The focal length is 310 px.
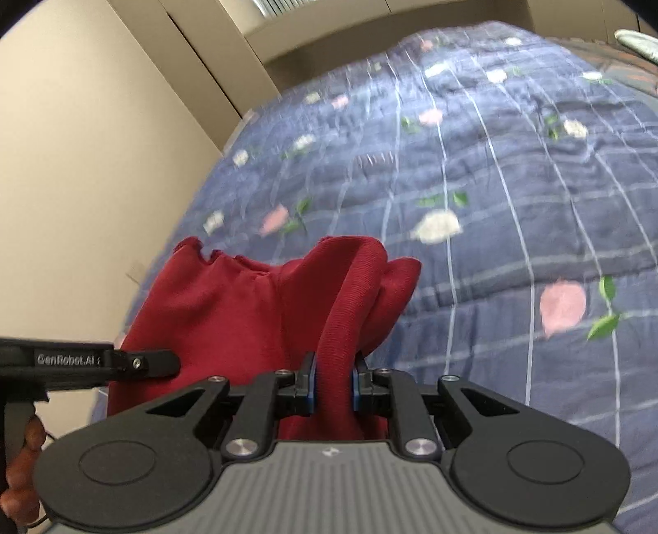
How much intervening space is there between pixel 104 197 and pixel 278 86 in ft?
3.327

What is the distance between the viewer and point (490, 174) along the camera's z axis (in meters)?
0.282

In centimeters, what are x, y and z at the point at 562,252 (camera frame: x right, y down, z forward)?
(18.8, -2.8, 19.7)

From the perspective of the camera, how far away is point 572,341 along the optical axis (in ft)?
0.519

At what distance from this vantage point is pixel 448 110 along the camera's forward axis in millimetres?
406

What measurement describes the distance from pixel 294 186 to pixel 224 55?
52.59 inches

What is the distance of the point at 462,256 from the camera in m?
0.246

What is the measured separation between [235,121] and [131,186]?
71.5 centimetres

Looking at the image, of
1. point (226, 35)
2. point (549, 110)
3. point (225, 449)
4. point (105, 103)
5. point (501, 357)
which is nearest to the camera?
point (225, 449)

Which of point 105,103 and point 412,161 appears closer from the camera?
point 412,161

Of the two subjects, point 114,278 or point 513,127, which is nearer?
point 513,127

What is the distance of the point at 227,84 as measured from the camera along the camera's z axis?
51.20 inches

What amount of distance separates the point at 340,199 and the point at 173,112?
5.133 feet

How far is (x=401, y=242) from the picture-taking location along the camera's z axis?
291 millimetres

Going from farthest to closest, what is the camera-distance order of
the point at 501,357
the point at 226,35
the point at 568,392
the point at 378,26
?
the point at 378,26, the point at 226,35, the point at 501,357, the point at 568,392

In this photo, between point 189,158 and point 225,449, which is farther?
point 189,158

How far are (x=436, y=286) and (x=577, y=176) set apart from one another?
0.203m

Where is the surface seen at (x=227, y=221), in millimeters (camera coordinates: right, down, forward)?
(-176, -108, 484)

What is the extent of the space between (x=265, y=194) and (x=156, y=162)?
1.195m

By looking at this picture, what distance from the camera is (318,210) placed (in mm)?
384

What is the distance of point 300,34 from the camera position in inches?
41.90

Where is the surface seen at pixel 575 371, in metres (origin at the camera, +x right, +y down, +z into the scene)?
(0.159, 0.056, 0.147)

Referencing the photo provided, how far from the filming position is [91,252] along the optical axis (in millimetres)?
948
